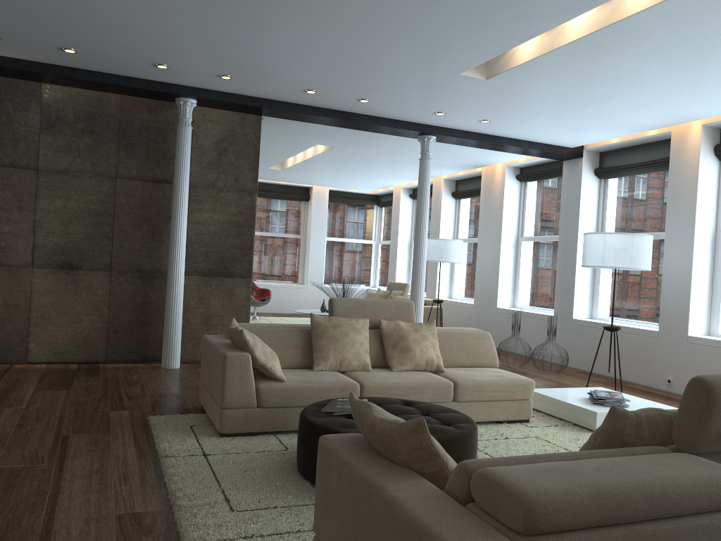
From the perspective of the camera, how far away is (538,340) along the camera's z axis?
922 centimetres

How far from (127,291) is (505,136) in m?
4.97

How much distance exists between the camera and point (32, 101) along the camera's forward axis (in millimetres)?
6390

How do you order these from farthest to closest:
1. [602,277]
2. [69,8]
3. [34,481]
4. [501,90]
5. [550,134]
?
[602,277] > [550,134] > [501,90] > [69,8] > [34,481]

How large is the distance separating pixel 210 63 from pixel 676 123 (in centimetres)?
499

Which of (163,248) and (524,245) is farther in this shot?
(524,245)

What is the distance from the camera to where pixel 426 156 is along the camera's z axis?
782 cm

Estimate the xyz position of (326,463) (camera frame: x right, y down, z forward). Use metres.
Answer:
(-0.12, 0.69, 2.23)

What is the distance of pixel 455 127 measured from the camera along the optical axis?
7682mm

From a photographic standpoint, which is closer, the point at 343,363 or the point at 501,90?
the point at 343,363

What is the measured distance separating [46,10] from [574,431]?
5.19 meters

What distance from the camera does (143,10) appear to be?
15.0 ft

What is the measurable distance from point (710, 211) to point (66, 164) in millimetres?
6999

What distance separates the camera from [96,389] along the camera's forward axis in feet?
18.0

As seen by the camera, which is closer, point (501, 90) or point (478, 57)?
point (478, 57)

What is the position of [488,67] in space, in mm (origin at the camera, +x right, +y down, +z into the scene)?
(1172, -1847, 5696)

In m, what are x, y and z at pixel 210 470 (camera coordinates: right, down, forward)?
(-0.85, 1.13, 3.53)

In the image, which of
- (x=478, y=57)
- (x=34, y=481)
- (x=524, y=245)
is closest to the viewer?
(x=34, y=481)

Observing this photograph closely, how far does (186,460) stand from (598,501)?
8.82 ft

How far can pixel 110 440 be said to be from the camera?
4.04 meters

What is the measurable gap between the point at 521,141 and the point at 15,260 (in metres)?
6.12

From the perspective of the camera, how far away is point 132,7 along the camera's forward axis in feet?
14.9

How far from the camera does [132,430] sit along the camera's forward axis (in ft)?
14.1
